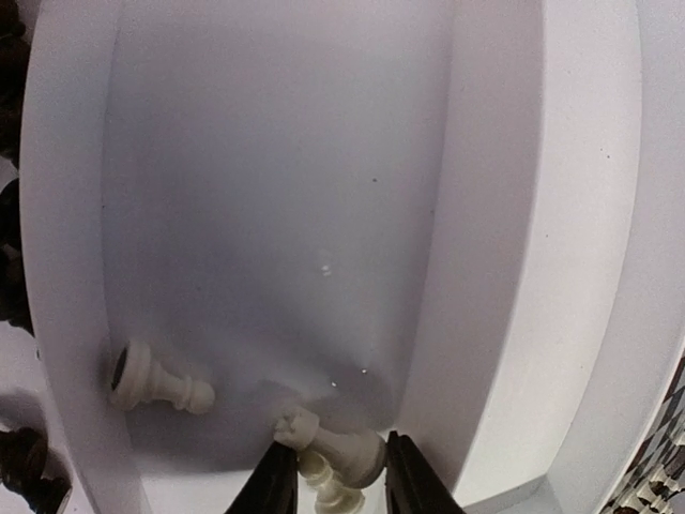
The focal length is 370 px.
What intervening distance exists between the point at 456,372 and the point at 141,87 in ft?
0.309

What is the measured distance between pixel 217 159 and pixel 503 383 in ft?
0.372

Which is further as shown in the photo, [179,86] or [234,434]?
[234,434]

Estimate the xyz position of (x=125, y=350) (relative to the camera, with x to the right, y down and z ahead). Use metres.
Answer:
(-0.045, 0.020, 0.070)

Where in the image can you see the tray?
[514,268]

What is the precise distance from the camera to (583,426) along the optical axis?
129 mm

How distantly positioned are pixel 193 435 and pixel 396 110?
9.7cm

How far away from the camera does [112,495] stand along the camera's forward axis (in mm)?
62

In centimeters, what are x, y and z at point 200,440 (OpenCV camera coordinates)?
(-3.6, 4.9, 8.6)

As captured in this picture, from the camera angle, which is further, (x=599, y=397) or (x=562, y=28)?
(x=599, y=397)

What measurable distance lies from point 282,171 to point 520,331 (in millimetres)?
91

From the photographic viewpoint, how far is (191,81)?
6.6 centimetres

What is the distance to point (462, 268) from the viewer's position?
80mm

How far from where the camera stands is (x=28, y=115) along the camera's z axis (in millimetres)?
37

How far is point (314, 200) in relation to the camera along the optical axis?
0.263 feet

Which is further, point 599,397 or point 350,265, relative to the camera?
point 599,397

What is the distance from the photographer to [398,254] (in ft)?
0.293

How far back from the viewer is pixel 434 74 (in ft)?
0.263
